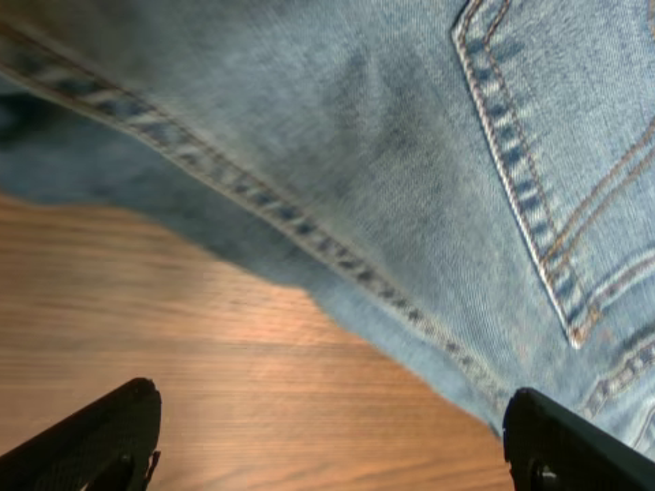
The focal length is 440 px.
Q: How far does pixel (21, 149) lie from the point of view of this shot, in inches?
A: 5.2
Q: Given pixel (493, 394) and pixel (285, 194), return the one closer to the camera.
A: pixel (285, 194)
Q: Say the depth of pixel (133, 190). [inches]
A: 5.8
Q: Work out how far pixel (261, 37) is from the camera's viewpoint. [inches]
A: 5.2
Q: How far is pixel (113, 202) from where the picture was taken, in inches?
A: 5.8
